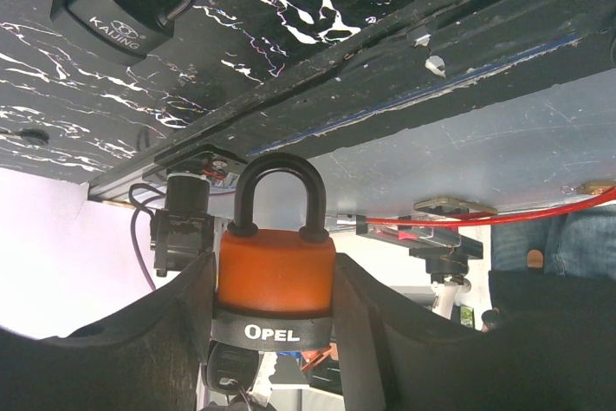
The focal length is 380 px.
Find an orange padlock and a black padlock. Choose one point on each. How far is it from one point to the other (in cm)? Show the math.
Orange padlock: pixel (276, 277), depth ≈ 13.3 cm
Black padlock: pixel (116, 26), depth ≈ 22.3 cm
Difference across the image ≈ 16.5 cm
Depth difference = 22.3 - 13.3 = 9.0 cm
Distance = sqrt(difference across the image^2 + depth difference^2) = sqrt(16.5^2 + 9.0^2) = 18.8 cm
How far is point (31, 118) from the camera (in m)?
0.414
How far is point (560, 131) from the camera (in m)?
0.378
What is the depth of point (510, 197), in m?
0.613
